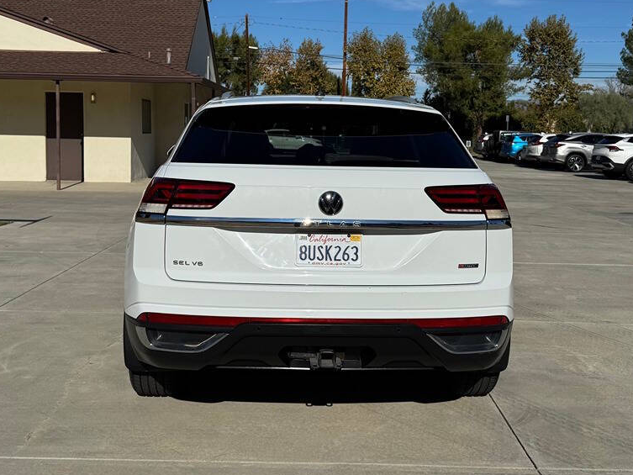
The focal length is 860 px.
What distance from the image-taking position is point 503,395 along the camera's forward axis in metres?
5.43

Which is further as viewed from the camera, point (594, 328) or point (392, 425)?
point (594, 328)

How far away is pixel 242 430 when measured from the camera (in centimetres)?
478

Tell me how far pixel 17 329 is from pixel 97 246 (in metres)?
4.60

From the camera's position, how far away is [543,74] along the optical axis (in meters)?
59.0

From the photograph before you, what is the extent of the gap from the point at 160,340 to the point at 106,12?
83.0ft

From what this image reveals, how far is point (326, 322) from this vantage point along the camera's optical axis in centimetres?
421

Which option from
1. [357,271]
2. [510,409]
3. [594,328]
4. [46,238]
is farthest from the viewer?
[46,238]

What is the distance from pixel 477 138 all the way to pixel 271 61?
1664 cm

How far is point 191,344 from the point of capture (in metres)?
4.28

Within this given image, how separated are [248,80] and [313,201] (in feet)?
148

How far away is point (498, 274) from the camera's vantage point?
14.4 feet

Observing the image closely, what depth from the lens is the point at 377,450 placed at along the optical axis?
452cm

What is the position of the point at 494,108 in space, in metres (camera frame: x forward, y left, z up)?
(68.96, -14.45, 10.50)

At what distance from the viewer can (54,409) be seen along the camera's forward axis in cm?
507

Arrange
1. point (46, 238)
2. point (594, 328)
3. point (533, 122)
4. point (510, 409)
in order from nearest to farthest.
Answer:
point (510, 409)
point (594, 328)
point (46, 238)
point (533, 122)

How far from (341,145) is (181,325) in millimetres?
1252

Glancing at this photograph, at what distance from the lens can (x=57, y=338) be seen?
6601mm

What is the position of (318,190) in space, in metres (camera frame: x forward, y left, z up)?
(4.17, -0.01, 0.23)

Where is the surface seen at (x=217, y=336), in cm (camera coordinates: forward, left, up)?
(424, 48, -48)

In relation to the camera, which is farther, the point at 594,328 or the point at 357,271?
the point at 594,328

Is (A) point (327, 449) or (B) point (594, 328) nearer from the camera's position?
(A) point (327, 449)

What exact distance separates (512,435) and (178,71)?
18432mm
